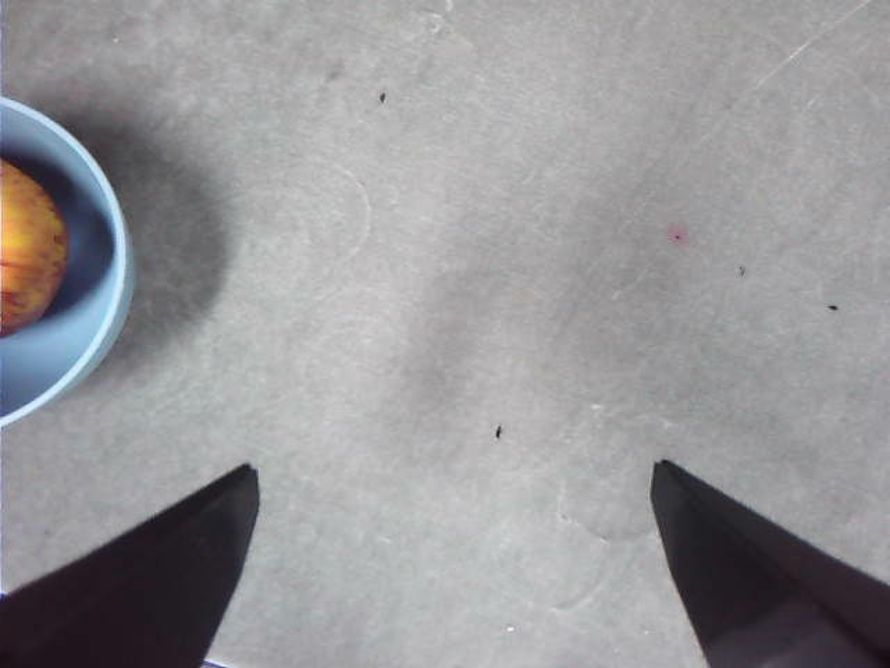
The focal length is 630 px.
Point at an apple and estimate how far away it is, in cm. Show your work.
Position in the image: (32, 226)
Edges: (34, 180), (34, 320)
Size in pixels = 320 - 180 = 140 px
Actual size ≈ 5.1 cm
Distance from the camera = focal length · actual size / size in pixels = 630 · 5.1 / 140 = 22.9 cm
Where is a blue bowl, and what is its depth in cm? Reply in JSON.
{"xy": [53, 354], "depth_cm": 24.6}
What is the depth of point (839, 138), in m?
0.334
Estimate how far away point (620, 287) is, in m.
0.304
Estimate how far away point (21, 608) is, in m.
0.074
